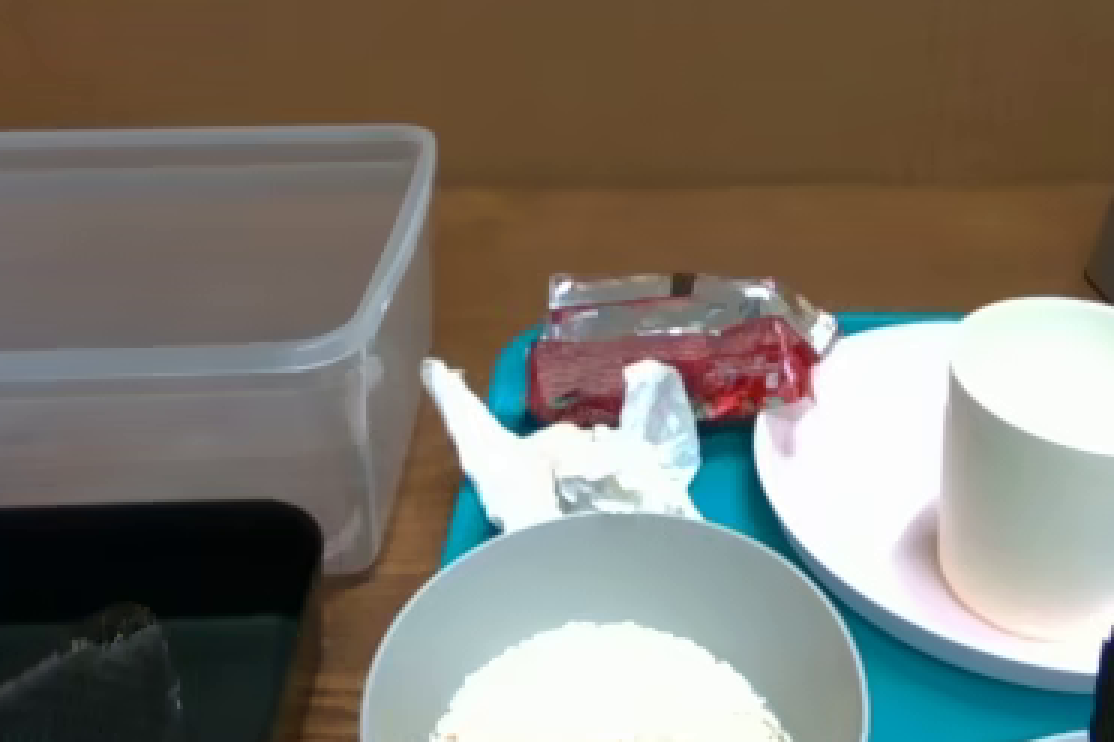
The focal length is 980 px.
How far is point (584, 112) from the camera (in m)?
0.60
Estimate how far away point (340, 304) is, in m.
0.45
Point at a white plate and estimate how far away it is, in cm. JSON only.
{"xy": [851, 446], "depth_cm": 37.4}
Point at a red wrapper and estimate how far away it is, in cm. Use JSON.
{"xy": [731, 328], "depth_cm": 36.9}
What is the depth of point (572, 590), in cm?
28.7
